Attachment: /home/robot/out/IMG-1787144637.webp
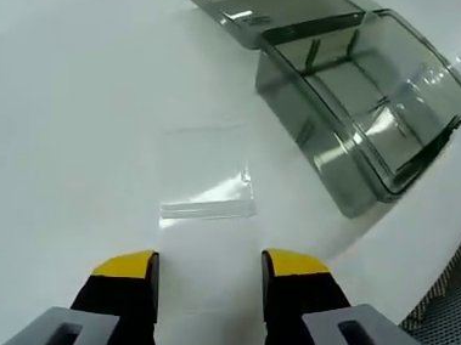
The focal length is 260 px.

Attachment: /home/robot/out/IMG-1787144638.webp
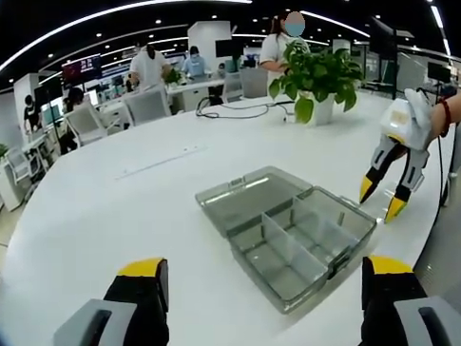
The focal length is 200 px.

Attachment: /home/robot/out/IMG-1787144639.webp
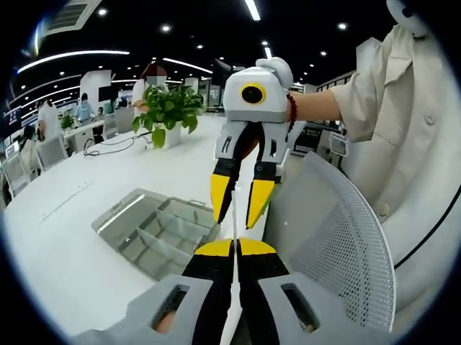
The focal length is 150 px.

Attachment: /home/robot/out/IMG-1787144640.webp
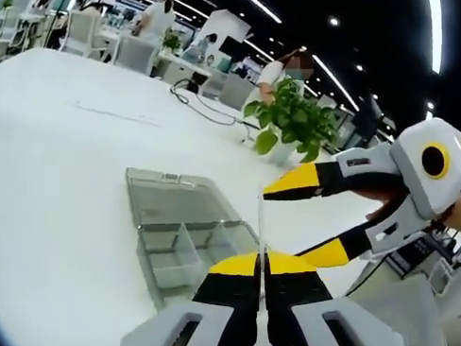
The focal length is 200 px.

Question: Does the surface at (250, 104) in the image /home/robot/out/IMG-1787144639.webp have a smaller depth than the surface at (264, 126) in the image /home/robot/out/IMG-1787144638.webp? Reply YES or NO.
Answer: YES

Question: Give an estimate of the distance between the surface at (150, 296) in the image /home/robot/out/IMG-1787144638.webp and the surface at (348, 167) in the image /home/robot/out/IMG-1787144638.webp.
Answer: 17.9in

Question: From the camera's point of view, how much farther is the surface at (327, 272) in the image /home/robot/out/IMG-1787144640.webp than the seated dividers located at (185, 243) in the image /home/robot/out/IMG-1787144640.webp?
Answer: 4.6in

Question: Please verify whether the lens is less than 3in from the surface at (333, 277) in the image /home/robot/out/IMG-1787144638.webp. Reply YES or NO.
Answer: NO

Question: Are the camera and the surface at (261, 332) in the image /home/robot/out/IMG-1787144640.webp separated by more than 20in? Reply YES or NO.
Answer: NO

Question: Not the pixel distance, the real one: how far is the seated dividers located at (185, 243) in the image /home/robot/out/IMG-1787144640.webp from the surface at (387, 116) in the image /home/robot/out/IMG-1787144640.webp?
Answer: 242.7in

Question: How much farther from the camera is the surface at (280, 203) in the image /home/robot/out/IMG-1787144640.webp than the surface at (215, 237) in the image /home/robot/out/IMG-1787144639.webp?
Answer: 10.0in

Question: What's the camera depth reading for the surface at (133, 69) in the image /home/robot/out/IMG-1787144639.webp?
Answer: 139.6in

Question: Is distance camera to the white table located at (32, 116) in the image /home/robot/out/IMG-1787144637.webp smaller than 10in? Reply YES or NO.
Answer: YES

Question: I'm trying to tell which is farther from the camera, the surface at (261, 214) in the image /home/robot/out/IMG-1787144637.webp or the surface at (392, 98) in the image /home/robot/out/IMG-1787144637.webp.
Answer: The surface at (392, 98) in the image /home/robot/out/IMG-1787144637.webp

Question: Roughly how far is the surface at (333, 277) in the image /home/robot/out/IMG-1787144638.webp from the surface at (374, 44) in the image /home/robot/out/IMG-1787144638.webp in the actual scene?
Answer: 81.5in

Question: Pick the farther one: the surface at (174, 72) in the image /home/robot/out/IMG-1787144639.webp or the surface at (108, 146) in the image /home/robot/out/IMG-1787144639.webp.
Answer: The surface at (174, 72) in the image /home/robot/out/IMG-1787144639.webp

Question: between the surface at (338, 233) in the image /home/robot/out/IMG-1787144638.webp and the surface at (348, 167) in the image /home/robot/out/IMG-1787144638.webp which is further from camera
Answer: The surface at (348, 167) in the image /home/robot/out/IMG-1787144638.webp

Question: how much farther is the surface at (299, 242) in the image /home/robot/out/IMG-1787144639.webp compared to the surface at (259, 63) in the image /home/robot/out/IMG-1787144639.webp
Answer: 2.1in

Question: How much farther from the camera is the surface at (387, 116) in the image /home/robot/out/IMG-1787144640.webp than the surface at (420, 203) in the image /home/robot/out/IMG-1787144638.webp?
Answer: 154.0in

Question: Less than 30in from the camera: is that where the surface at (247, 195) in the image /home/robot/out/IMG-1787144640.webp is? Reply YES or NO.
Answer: YES

